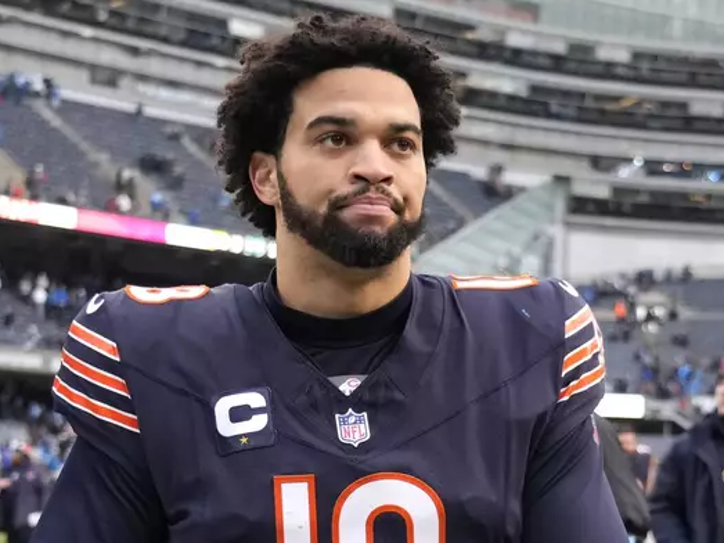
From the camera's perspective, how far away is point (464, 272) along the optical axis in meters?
32.5

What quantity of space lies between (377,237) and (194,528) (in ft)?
1.85

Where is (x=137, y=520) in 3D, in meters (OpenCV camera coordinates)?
(-0.38, 0.42, 2.24)

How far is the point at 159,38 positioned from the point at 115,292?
1341 inches

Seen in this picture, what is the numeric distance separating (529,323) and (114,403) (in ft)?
2.42

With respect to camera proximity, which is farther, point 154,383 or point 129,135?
point 129,135

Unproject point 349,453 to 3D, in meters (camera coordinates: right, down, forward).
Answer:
(-0.02, 0.30, 2.18)

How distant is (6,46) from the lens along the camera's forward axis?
31.9m

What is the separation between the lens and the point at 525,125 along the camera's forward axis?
44137 mm

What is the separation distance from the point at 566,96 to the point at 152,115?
17822 millimetres

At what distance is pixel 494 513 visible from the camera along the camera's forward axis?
7.07ft

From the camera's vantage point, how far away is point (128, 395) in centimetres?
226

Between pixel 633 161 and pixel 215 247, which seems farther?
pixel 633 161

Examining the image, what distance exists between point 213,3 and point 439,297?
119 ft

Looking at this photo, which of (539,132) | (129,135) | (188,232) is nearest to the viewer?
(188,232)

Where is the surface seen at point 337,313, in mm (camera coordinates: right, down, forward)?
(-44, 74, 2319)

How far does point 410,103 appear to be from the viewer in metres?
2.39

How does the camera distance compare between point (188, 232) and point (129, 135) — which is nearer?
point (188, 232)

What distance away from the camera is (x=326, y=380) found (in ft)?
7.47

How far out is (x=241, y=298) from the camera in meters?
2.45

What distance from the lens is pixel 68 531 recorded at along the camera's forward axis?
7.32ft

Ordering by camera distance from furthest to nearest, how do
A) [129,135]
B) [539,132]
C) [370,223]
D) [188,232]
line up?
[539,132] → [129,135] → [188,232] → [370,223]

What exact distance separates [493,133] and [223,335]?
41468 mm
